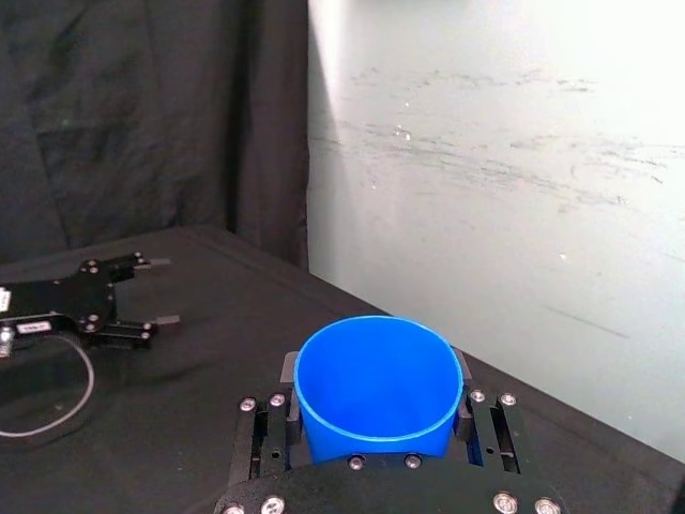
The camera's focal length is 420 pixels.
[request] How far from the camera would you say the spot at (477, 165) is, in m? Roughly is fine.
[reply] 0.69 metres
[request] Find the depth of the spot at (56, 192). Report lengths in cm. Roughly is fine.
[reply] 69 centimetres
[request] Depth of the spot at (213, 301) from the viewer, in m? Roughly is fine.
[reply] 0.58 metres
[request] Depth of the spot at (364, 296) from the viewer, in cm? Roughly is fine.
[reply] 100 centimetres
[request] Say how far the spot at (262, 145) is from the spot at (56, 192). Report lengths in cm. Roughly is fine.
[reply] 37 centimetres
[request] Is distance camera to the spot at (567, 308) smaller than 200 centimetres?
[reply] yep
